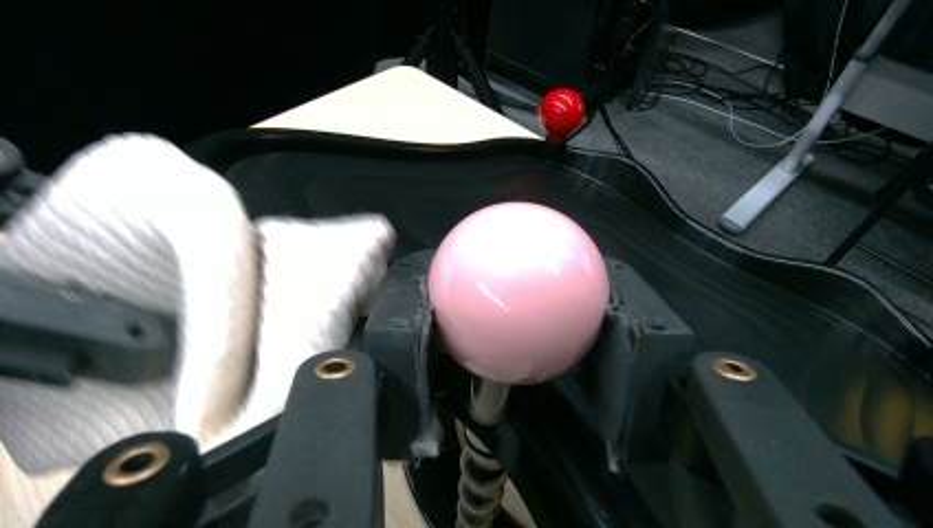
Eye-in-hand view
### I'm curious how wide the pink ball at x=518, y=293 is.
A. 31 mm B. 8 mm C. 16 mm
A

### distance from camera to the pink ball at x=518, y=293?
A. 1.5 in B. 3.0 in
B

